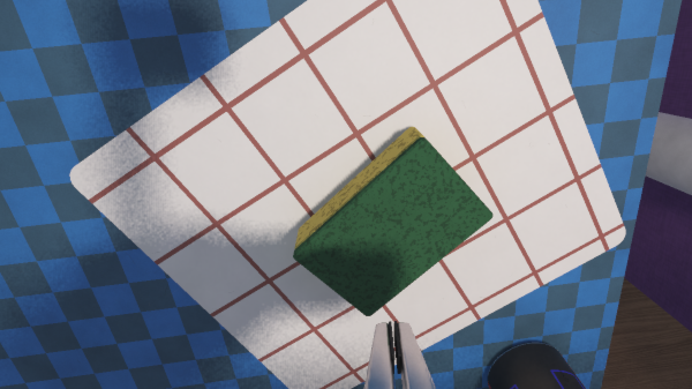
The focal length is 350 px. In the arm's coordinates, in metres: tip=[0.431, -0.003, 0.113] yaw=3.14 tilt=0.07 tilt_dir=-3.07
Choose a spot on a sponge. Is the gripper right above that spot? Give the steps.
Sponge: pixel (390, 224)
Where the gripper would land: (372, 230)
Error right in the image ≈ 0.010 m
Error up in the image ≈ 0.003 m
Image right, in the arm's axes = (cos(yaw), sin(yaw)) = (cos(3.14), sin(3.14)) = (-1.000, 0.002)
Image up, in the arm's axes = (-sin(yaw), cos(yaw)) = (-0.002, -1.000)
Move = error right × image right + error up × image up = 0.010 × (-1.000, 0.002) + 0.003 × (-0.002, -1.000) = (-0.010, -0.003) m
Target = tip + move = (0.431, -0.003) + (-0.010, -0.003) = (0.421, -0.006) m
Length of the move = √((-0.010)² + (-0.003)²) = 0.010 m
Lined up (within 0.02 m)? 0.010 < 0.02, so yes
